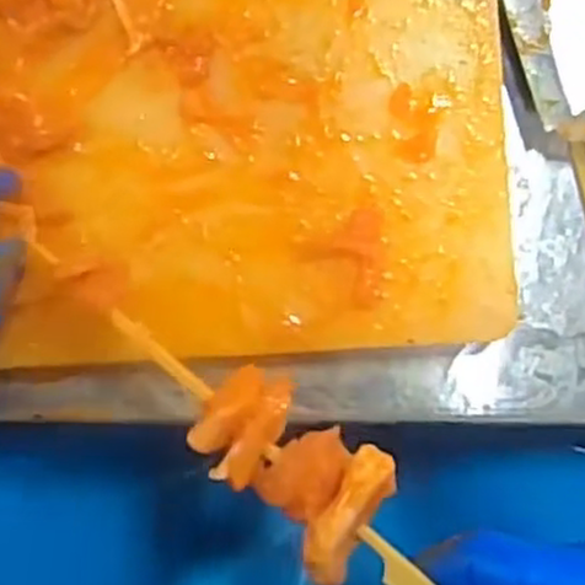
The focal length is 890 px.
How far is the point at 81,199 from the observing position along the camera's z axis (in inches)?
12.58

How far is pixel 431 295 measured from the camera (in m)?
0.320

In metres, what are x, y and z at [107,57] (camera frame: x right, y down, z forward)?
(-0.067, -0.086, 0.324)

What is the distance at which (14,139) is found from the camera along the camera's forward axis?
0.315 m

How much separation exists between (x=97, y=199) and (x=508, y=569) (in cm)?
18.6

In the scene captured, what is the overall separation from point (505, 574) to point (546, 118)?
0.161m

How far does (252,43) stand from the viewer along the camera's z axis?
324 mm

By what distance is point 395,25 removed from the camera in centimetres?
32.3

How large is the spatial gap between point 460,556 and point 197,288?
126mm

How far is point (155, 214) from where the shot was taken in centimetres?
32.1

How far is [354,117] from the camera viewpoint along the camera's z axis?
0.323m

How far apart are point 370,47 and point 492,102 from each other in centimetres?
5.0

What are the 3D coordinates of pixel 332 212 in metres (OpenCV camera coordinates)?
(0.015, -0.029, 0.321)

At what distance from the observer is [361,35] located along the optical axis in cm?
32.4

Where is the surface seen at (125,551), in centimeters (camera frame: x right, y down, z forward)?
(-6.6, 10.4, 38.5)

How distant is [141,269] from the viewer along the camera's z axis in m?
0.318

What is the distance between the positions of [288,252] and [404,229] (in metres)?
0.043

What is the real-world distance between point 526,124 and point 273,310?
121mm
